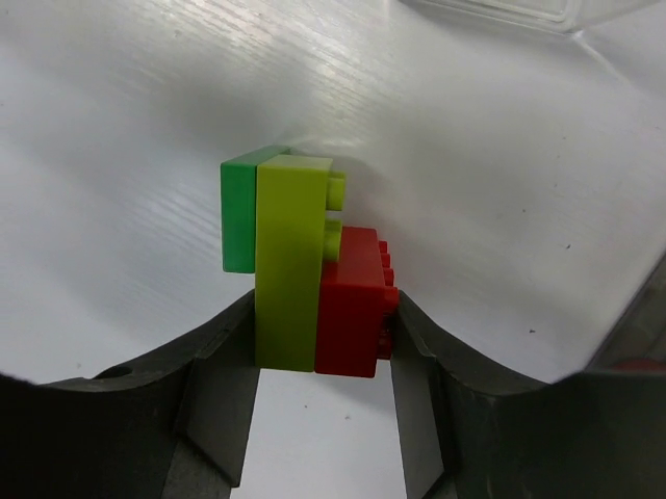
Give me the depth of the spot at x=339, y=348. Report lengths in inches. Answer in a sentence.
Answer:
The distance from the camera to the spot at x=339, y=348 is 4.9 inches.
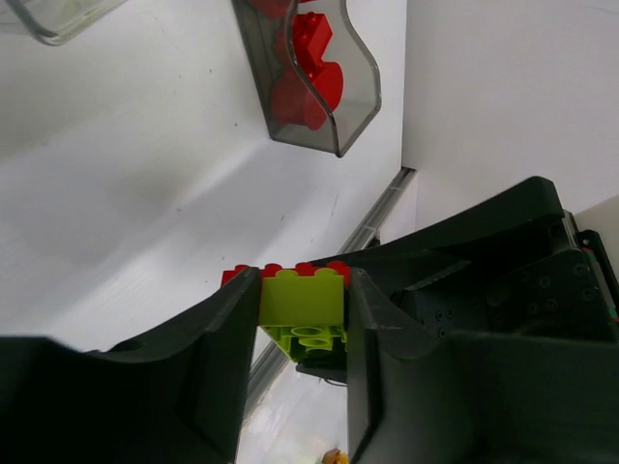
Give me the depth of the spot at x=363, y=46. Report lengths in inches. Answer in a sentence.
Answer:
The distance from the camera to the spot at x=363, y=46 is 11.4 inches.
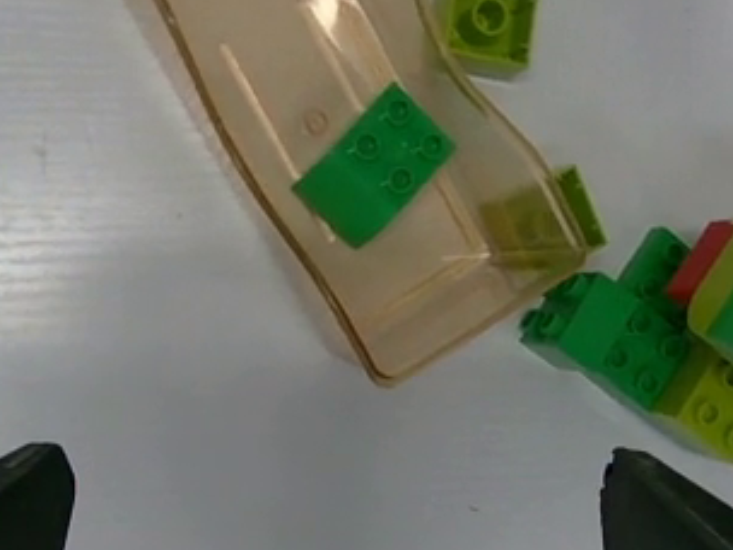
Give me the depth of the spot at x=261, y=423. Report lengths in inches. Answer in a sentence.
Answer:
The distance from the camera to the spot at x=261, y=423 is 13.0 inches.
